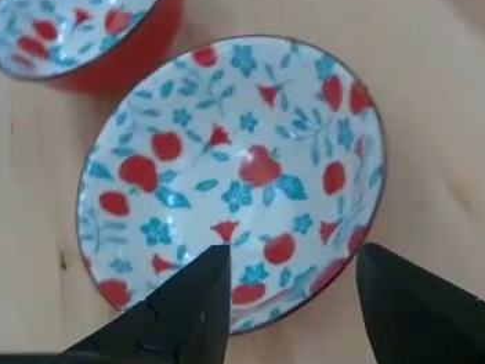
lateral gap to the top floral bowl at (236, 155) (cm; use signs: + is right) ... -2.0
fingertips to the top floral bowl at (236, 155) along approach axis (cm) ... 10.9
